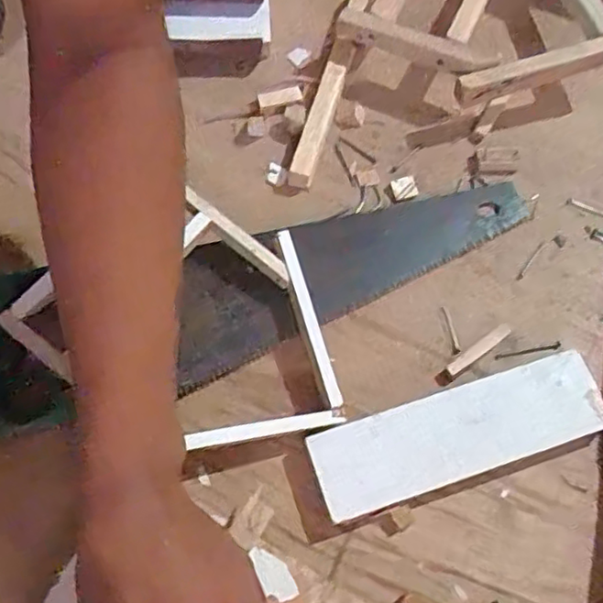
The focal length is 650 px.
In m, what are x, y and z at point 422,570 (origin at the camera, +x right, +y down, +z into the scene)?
(0.077, 0.172, 0.414)

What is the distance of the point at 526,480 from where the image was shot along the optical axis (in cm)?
44.6

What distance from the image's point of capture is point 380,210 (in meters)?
0.519

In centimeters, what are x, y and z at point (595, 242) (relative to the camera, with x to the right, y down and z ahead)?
(23.2, -4.7, 51.1)

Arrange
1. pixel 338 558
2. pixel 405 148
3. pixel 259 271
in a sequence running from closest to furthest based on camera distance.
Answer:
pixel 338 558
pixel 259 271
pixel 405 148

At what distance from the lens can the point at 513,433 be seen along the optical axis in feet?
1.450

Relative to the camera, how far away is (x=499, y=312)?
1.599 ft

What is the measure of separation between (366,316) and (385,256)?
0.052 metres

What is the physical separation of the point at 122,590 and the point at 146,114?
0.803ft

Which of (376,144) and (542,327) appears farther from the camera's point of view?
(376,144)

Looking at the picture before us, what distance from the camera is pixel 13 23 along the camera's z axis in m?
0.539

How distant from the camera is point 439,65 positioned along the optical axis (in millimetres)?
548

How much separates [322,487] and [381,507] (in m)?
0.042

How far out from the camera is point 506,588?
41.9 cm

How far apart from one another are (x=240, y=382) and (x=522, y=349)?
206 mm

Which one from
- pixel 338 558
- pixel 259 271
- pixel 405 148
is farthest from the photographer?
pixel 405 148

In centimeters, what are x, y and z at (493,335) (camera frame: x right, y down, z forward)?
(13.9, 2.5, 46.9)

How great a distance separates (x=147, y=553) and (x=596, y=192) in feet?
1.453

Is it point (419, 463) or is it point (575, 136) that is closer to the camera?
point (419, 463)

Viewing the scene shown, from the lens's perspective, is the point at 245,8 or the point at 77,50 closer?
the point at 77,50

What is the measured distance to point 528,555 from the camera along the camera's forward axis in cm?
43.0

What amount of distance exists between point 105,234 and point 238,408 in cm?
16.8

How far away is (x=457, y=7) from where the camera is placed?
21.93 inches
